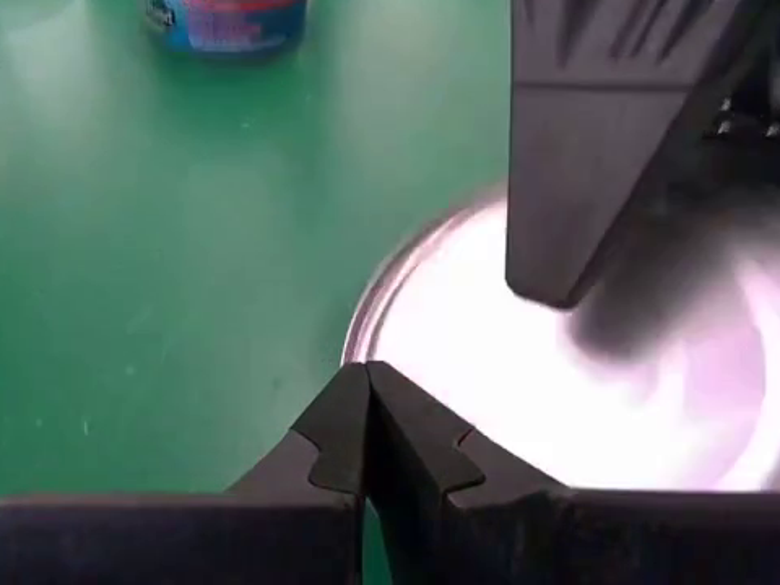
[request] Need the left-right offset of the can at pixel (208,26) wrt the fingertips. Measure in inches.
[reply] 2.2 in left
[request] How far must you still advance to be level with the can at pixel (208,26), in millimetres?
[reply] ~135 mm
